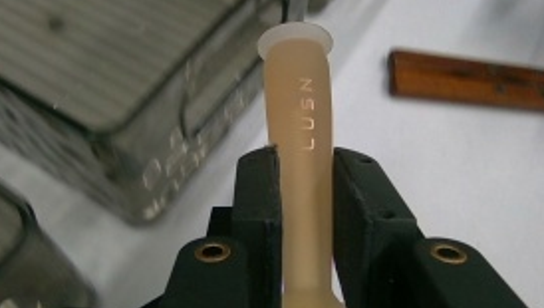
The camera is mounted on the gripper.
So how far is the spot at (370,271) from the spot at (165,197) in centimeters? 13.1 cm
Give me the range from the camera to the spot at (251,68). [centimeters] 20.7 cm
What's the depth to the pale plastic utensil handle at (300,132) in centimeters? 8.8 cm
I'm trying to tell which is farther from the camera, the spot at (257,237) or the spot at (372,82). the spot at (372,82)
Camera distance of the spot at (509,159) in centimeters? 23.2 cm
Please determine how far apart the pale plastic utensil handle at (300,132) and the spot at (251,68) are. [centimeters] 12.5 cm
